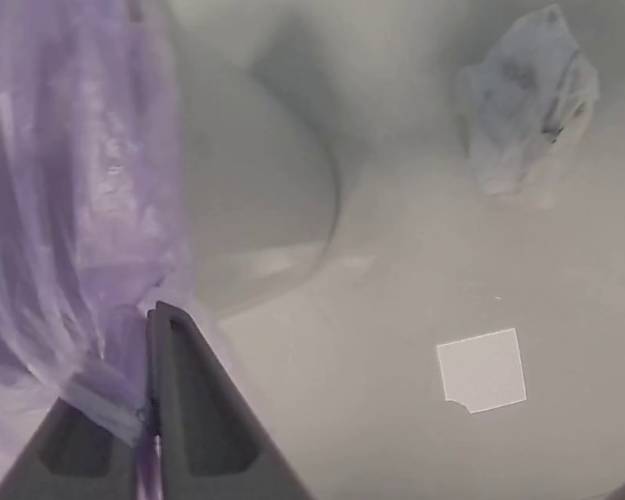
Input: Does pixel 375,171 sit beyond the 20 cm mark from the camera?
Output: Yes
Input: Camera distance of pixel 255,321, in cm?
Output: About 36.5 cm
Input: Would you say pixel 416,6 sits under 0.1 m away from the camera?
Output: No
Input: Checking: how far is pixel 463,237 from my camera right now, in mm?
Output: About 313 mm
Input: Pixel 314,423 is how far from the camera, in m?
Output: About 0.345 m
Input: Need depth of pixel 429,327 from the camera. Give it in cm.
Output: About 32.4 cm
